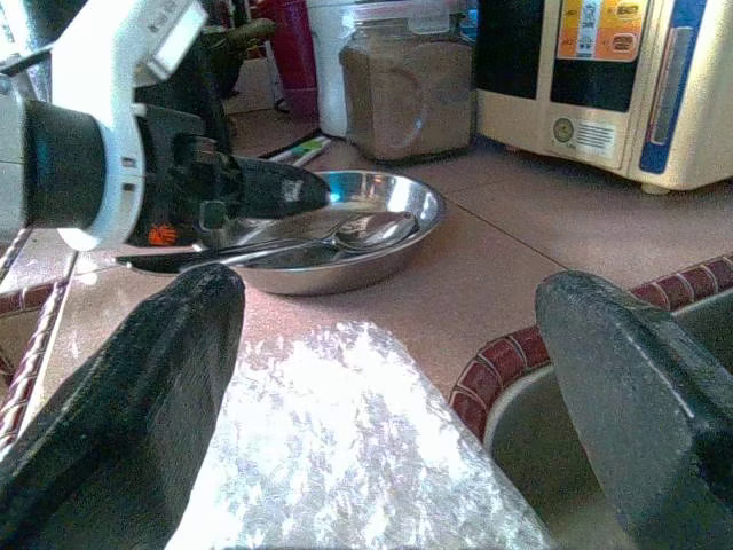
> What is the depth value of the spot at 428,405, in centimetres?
Roughly 15 cm from the viewpoint.
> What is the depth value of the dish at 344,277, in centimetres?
Maybe 25 cm.
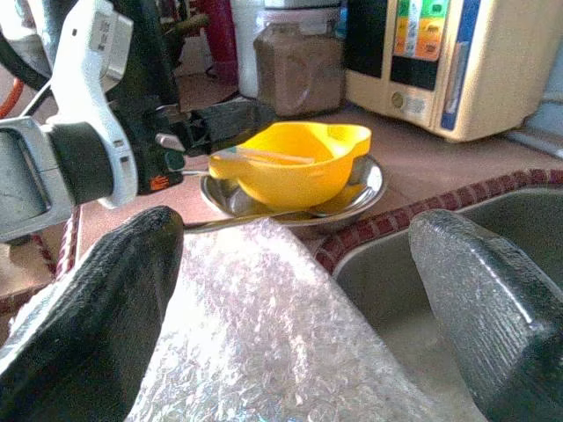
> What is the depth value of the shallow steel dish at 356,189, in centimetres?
Roughly 30 cm from the viewpoint.
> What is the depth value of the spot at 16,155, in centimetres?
Maybe 16 cm.
